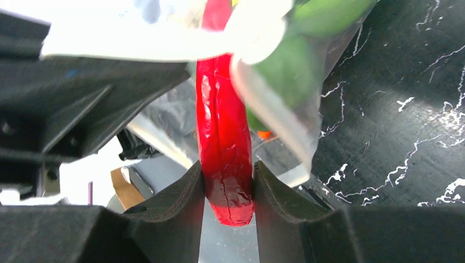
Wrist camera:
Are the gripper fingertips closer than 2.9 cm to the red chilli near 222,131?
No.
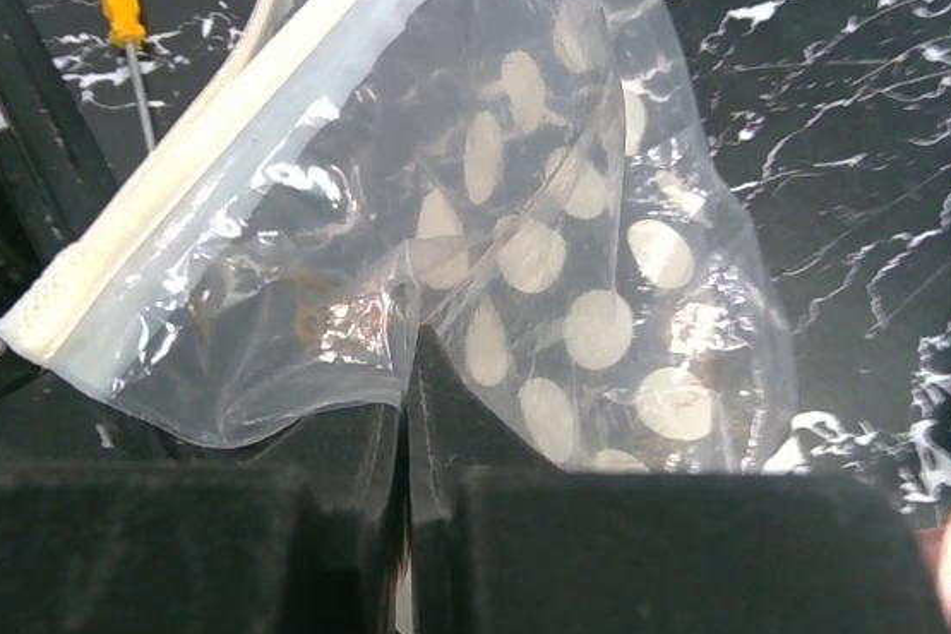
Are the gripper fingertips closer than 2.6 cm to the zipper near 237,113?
No.
